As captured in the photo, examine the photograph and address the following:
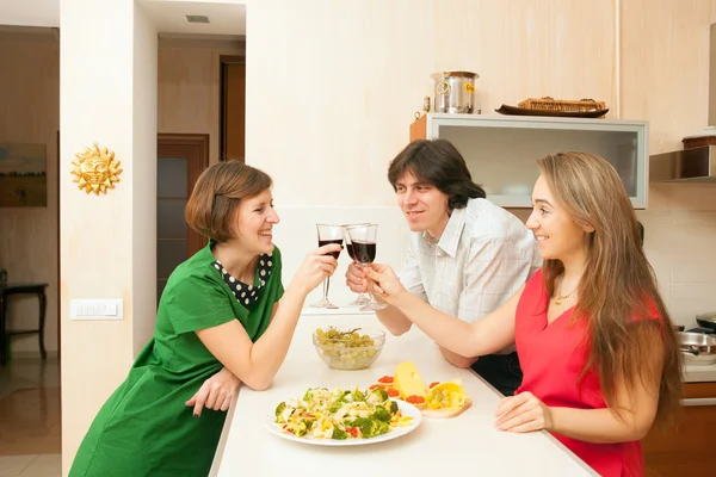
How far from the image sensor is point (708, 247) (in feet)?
10.9

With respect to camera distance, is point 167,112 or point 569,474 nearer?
point 569,474

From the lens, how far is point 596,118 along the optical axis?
2898 mm

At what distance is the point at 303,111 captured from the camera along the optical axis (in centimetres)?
309

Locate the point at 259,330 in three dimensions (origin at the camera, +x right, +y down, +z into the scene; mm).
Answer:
(-280, 263, 1769)

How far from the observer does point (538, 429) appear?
1.20 metres

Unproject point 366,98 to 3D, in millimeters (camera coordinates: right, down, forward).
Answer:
(45, -706, 3129)

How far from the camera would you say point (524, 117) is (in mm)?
2834

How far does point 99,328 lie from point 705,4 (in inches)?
138

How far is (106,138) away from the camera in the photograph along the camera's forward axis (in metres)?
2.91

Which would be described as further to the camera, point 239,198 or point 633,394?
point 239,198

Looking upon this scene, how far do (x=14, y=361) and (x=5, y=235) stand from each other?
4.07 ft

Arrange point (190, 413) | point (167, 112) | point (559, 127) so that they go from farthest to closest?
1. point (167, 112)
2. point (559, 127)
3. point (190, 413)

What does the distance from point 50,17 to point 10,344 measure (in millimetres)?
4170

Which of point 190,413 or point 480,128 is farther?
point 480,128

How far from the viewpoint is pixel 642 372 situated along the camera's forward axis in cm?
131

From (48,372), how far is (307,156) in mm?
3938

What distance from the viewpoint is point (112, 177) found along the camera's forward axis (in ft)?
9.50

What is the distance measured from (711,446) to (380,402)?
206 centimetres

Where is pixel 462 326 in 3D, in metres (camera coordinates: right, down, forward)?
(0.28, 0.24, 1.67)

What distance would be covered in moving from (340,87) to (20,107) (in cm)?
444

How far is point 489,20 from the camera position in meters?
3.18

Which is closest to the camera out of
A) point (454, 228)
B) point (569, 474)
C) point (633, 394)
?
point (569, 474)
